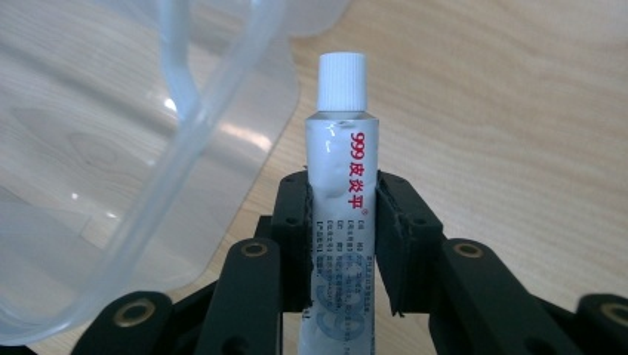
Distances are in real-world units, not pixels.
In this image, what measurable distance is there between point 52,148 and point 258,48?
0.560 feet

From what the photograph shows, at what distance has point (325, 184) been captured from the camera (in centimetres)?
9.1

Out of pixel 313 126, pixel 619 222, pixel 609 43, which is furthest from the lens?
pixel 609 43

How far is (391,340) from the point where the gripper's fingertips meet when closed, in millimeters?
123

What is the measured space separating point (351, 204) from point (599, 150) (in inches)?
8.02

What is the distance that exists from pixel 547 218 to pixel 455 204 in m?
0.055

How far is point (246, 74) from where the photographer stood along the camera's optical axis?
236mm

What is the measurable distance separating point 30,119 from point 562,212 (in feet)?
1.241

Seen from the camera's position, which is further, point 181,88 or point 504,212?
point 181,88

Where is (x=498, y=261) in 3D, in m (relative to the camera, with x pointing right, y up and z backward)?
(0.038, -0.017, -0.066)

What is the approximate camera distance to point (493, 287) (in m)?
0.058

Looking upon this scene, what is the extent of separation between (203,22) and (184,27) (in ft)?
0.052

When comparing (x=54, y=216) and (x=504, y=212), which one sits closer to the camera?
(x=504, y=212)

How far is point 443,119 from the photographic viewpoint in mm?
216

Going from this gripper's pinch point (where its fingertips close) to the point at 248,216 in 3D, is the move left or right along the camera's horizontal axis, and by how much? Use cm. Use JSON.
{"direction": "left", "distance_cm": 5.2}

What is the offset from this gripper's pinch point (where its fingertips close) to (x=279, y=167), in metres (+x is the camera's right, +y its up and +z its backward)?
(-0.032, 0.013, -0.107)

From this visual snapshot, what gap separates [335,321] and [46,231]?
0.233m

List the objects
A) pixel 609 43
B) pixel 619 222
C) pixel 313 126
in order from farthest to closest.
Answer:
pixel 609 43
pixel 619 222
pixel 313 126

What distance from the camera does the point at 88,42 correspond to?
0.841 feet

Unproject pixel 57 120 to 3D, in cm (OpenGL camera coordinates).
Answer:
(-19.5, 4.3, -24.3)

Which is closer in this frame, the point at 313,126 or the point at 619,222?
the point at 313,126

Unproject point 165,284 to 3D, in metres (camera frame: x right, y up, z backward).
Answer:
(-0.096, -0.070, -0.208)

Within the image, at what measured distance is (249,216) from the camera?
0.214 meters

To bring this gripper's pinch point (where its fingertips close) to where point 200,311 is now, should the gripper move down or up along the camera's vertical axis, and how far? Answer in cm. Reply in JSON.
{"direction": "down", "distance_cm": 2.1}

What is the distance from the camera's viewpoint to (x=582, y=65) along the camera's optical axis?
0.215 metres

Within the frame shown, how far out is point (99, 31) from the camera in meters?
0.258

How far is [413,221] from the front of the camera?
76 millimetres
